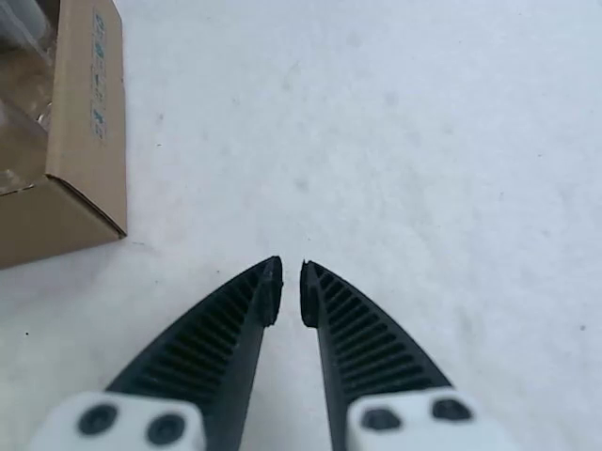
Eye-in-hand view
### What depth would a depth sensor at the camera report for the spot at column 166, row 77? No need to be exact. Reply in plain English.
Maybe 27 cm.

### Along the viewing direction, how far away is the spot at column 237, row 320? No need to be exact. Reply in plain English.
I'd say 11 cm.

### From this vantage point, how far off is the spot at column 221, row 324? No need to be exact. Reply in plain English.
Somewhere near 10 cm.

